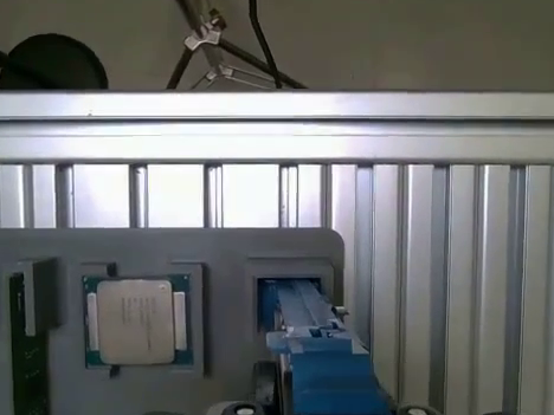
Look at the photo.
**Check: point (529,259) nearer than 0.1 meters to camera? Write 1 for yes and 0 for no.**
0

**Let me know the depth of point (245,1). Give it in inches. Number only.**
41.2

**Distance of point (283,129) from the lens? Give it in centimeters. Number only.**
25.2

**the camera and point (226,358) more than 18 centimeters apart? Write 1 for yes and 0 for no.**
1

